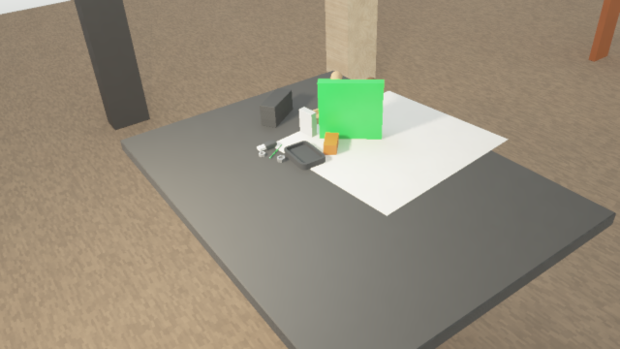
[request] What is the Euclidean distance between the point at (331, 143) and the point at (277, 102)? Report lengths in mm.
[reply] ~197 millimetres
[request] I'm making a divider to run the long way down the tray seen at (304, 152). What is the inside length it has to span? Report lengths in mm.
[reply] ~76 millimetres
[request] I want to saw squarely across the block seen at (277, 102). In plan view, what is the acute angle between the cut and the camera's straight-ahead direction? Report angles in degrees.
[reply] ~68°
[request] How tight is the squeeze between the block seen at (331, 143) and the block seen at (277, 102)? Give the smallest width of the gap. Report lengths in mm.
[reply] ~138 millimetres
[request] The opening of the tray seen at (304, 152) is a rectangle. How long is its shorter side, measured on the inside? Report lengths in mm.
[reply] ~49 millimetres
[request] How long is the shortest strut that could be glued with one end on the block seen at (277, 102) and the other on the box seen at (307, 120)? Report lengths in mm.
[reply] ~62 millimetres
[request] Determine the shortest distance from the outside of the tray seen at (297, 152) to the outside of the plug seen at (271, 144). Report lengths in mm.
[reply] ~31 millimetres
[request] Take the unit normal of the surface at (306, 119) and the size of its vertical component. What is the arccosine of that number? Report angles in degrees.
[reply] ~90°
